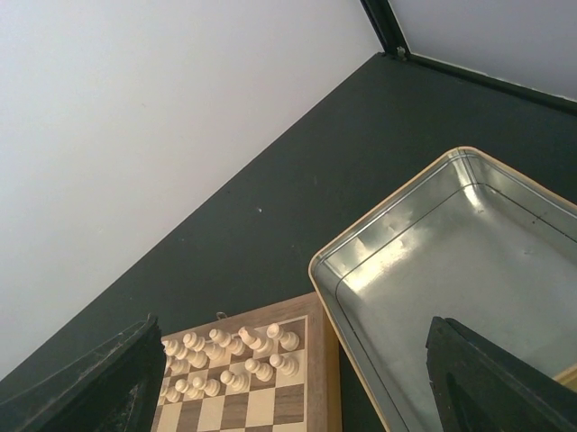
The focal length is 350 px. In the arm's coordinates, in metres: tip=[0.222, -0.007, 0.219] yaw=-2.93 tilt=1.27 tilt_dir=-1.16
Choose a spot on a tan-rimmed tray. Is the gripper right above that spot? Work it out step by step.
Tan-rimmed tray: pixel (361, 234)
Spot straight below the gripper: below the picture
Gap right in the picture ≈ -0.037 m
Gap up in the picture ≈ 0.178 m
Picture right, in the arm's axes = (cos(yaw), sin(yaw)) = (cos(-2.93), sin(-2.93)) = (-0.978, -0.210)
Picture up, in the arm's axes = (-sin(yaw), cos(yaw)) = (0.210, -0.978)
Move = gap right × picture right + gap up × picture up = -0.037 × (-0.978, -0.210) + 0.178 × (0.210, -0.978) = (0.074, -0.166) m
New position = tip + move = (0.222, -0.007) + (0.074, -0.166) = (0.296, -0.173) m
Distance to move = √(0.074² + (-0.166)²) = 0.182 m
Lined up (within 0.02 m)? 0.182 ≥ 0.02, so no
